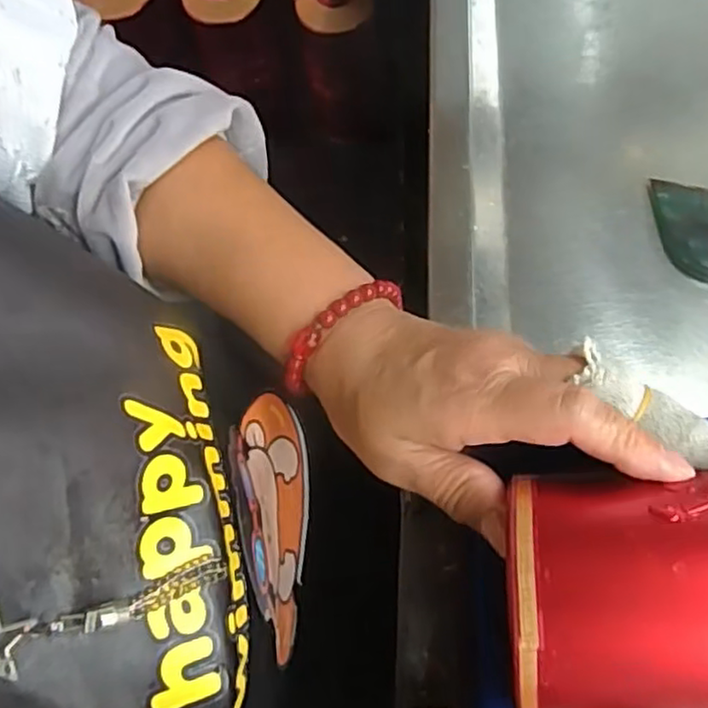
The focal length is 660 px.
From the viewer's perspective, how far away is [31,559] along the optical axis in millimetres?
176

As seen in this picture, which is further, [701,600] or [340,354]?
[340,354]

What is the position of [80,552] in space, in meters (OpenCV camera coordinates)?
(-0.072, 0.053, 0.188)

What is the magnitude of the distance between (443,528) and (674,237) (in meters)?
0.207

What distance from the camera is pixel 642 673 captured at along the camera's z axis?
0.196m

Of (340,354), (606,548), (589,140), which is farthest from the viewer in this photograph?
(589,140)

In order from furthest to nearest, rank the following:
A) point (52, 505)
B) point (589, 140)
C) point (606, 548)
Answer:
1. point (589, 140)
2. point (606, 548)
3. point (52, 505)

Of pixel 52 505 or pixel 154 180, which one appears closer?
pixel 52 505

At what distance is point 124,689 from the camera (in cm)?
19.0

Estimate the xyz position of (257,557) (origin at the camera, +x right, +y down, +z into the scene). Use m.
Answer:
(-0.038, 0.082, 0.274)

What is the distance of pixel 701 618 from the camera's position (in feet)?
0.636

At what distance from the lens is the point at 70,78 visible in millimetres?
303

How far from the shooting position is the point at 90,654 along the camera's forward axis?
0.191 metres

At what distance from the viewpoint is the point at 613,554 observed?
0.670 feet

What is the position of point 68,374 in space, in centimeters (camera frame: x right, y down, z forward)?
(-7.9, 0.6, 19.9)

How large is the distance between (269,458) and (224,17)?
1.772 feet

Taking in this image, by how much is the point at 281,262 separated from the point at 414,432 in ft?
0.320

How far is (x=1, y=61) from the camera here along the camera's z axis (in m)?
0.265

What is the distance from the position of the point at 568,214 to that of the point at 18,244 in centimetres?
65.7

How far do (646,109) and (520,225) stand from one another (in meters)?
0.184

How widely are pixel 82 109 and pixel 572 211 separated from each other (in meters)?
0.595

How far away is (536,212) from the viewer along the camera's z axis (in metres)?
0.771

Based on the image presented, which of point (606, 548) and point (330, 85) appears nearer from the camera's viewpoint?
point (606, 548)
